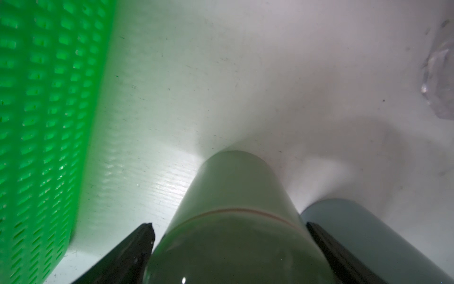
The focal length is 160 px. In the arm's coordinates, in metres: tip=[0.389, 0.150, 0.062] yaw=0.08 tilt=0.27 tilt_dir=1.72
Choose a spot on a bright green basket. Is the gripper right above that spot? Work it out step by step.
Bright green basket: pixel (54, 33)
Where the gripper would land: (229, 189)
Offset right in the image ≈ -0.090 m
Offset up in the image ≈ 0.102 m
Image right, in the arm's axes = (cos(yaw), sin(yaw)) = (cos(0.08), sin(0.08)) = (0.997, 0.080)
Image up, in the arm's axes = (-sin(yaw), cos(yaw)) = (-0.080, 0.997)
Move = offset right × image right + offset up × image up = -0.090 × (0.997, 0.080) + 0.102 × (-0.080, 0.997) = (-0.098, 0.094) m
Goal = tip + move = (0.389, 0.150) + (-0.098, 0.094) = (0.291, 0.244) m
Length of the move = √((-0.098)² + 0.094²) = 0.136 m
Lined up (within 0.02 m)? 0.136 ≥ 0.02, so no
